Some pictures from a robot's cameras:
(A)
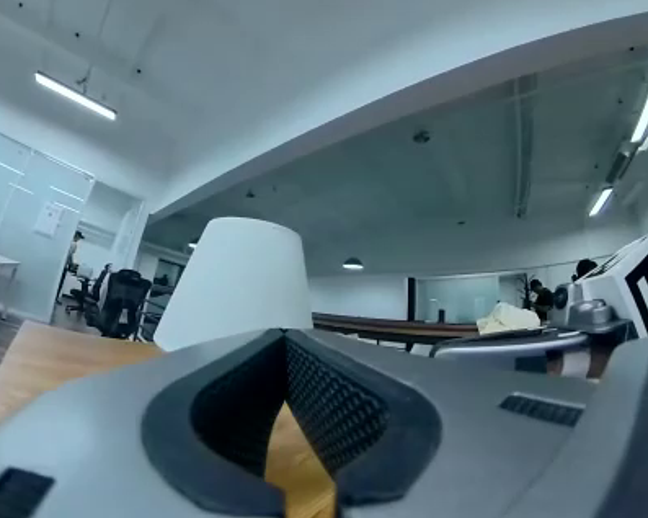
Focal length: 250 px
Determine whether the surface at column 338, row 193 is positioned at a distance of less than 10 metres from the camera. yes
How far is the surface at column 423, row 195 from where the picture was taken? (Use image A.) roughly 4.09 metres
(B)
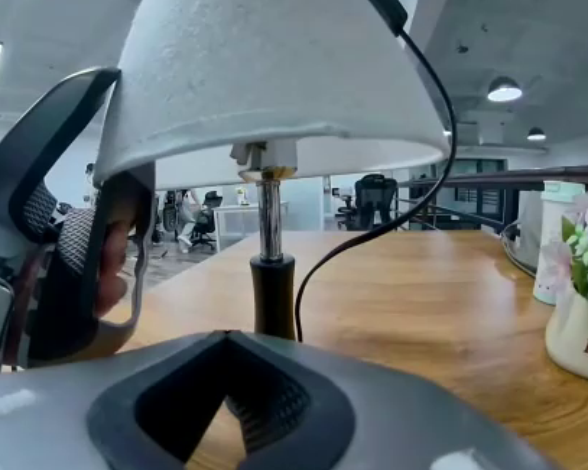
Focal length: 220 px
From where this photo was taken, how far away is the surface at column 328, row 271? roughly 0.54 metres
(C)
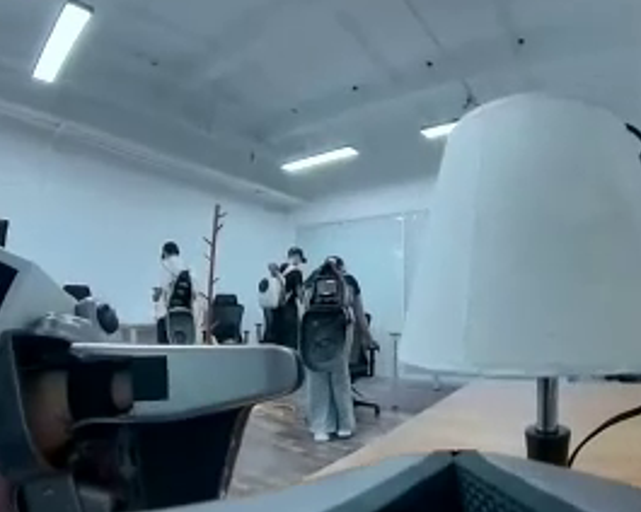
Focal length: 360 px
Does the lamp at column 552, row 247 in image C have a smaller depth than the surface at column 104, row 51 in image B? yes
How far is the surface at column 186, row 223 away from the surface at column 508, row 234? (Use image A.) roughly 7.69 metres
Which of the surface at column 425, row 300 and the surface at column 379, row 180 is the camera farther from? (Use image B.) the surface at column 379, row 180
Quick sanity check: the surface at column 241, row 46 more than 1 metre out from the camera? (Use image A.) yes
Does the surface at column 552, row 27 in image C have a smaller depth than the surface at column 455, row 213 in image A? yes
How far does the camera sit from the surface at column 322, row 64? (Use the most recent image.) roughly 4.07 metres
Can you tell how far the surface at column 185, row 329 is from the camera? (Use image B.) roughly 0.29 metres
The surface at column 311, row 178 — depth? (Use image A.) roughly 3.82 metres
